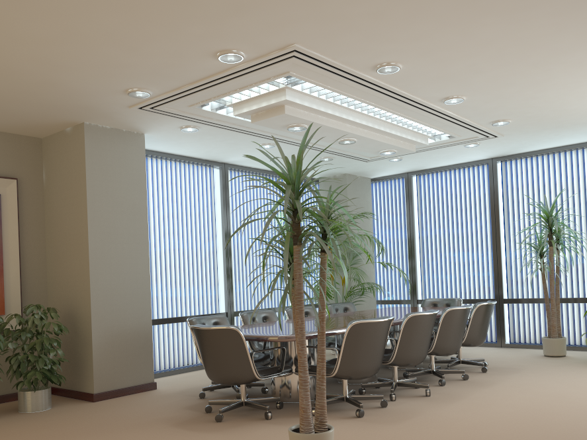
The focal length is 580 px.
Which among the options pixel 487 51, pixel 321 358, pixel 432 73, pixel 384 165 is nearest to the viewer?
pixel 321 358

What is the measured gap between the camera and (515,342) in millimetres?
9234

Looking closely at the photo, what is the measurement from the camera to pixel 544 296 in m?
9.01

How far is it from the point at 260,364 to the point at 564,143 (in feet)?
18.6

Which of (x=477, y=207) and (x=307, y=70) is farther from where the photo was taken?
(x=477, y=207)

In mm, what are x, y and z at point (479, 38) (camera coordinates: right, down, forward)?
(1447, -1403, 4699)

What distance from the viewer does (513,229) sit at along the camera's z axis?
9.32 meters

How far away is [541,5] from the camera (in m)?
4.18

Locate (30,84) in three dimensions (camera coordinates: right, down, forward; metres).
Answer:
(-2.31, -1.19, 5.22)

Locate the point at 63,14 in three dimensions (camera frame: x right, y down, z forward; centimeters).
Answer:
(-152, -135, 396)

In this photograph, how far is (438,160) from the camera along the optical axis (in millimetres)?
9510

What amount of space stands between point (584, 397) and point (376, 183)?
6.25m

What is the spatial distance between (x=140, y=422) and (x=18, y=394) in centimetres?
159

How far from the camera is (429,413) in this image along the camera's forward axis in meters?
5.03

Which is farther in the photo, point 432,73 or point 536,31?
point 432,73

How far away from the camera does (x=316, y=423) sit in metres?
3.13

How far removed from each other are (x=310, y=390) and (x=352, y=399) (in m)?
0.71

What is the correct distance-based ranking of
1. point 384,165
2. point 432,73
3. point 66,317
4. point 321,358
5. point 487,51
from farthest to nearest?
point 384,165 > point 66,317 > point 432,73 > point 487,51 > point 321,358

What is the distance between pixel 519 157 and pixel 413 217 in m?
2.03

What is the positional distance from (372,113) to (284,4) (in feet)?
9.66

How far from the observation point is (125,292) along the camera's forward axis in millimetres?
6592

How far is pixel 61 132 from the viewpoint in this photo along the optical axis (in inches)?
265

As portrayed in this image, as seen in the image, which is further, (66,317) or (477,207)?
(477,207)
